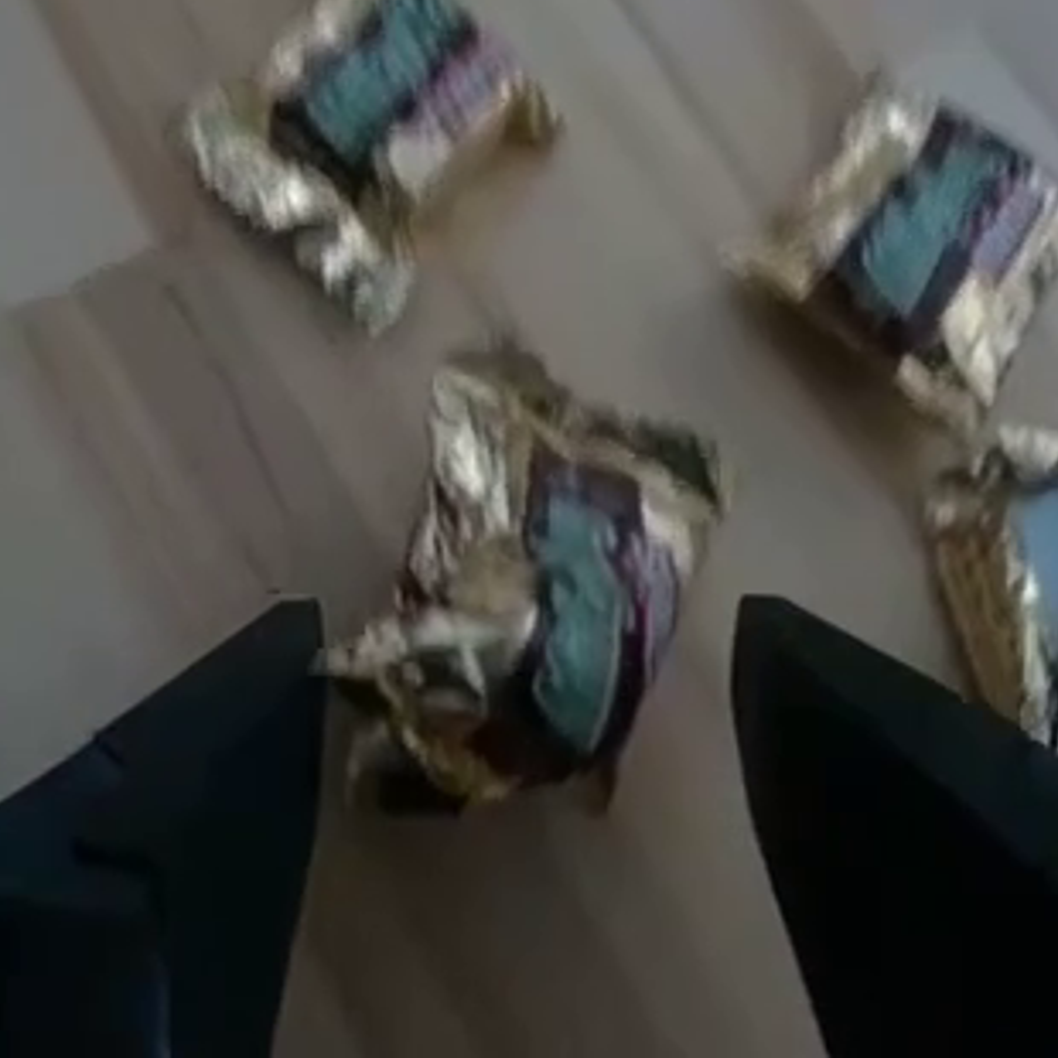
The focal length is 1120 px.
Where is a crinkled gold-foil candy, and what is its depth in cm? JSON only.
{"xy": [499, 670], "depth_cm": 9.3}
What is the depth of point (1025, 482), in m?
0.12
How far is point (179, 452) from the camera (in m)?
0.12
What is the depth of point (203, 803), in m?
0.07
